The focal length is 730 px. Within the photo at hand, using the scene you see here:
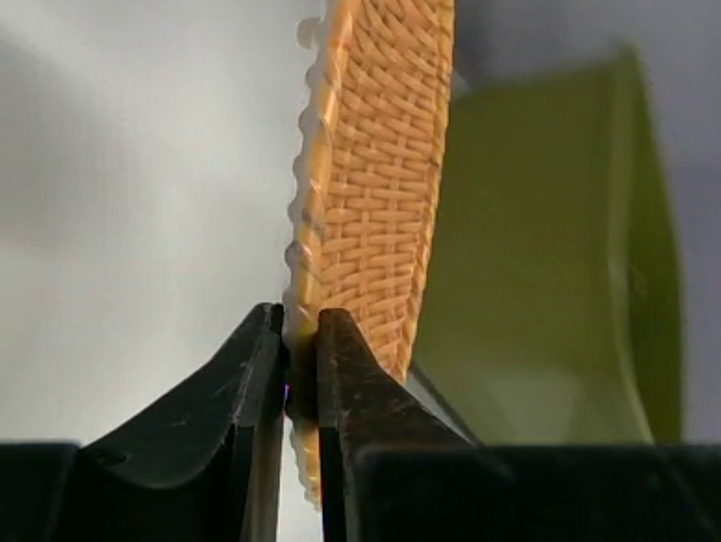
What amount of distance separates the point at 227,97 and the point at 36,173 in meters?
0.13

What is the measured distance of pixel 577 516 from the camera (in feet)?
0.11

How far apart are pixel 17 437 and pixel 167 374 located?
7.9 cm

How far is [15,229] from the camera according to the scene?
256 mm

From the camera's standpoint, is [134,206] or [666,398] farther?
[666,398]

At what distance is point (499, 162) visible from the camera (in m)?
0.50

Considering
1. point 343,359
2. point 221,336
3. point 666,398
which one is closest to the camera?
point 343,359

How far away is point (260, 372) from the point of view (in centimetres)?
10.5

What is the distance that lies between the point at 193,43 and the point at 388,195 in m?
0.19

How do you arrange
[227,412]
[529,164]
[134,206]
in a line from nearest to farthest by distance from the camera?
[227,412]
[134,206]
[529,164]

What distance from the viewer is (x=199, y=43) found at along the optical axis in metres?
0.35

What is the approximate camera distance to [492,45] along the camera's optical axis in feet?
2.24

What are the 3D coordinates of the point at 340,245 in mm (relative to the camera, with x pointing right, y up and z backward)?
(-5, 6, -183)

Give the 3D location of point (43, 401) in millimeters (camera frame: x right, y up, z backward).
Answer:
(-118, -49, -267)

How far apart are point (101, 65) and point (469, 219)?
0.914 feet

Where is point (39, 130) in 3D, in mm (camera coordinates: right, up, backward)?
(-121, 53, -265)

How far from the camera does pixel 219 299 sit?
0.35 metres

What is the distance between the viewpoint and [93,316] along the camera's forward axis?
11.31 inches

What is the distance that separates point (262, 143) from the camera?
0.39 metres

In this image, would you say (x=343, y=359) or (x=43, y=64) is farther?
(x=43, y=64)

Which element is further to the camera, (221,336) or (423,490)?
(221,336)

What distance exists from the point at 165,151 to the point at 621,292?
270mm

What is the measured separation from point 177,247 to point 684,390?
1.902ft
